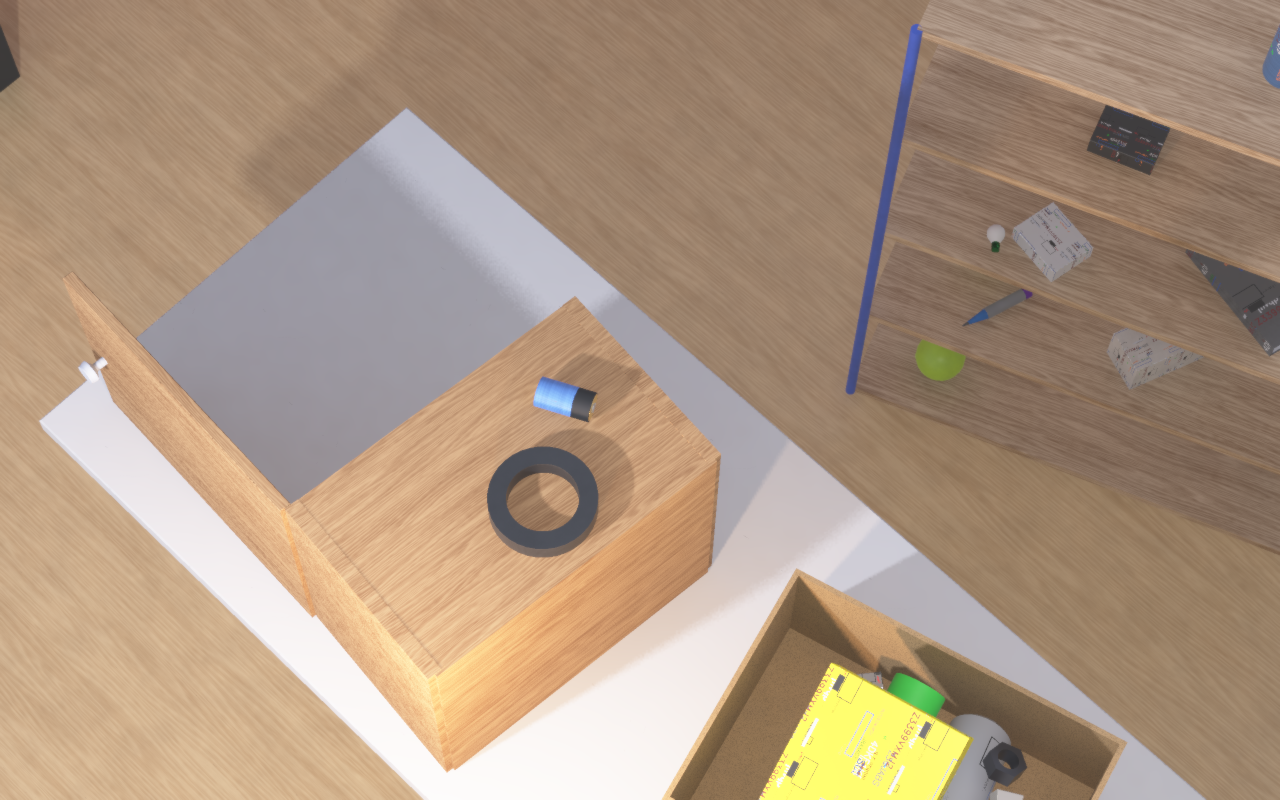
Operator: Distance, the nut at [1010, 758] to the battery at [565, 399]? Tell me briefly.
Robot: Just about 0.62 m.
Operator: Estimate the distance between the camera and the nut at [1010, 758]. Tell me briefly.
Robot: Estimated at 2.87 m.
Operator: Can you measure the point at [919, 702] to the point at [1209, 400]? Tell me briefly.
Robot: Around 1.23 m.
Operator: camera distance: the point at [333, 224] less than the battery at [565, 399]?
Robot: No
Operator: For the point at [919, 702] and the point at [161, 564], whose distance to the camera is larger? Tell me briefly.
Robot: Looks like the point at [161, 564].
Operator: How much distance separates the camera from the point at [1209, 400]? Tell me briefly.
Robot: 3.90 m.
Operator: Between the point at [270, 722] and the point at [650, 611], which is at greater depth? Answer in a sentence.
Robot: I'd go with the point at [270, 722].
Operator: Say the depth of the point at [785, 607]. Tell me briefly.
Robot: Roughly 2.93 m from the viewpoint.
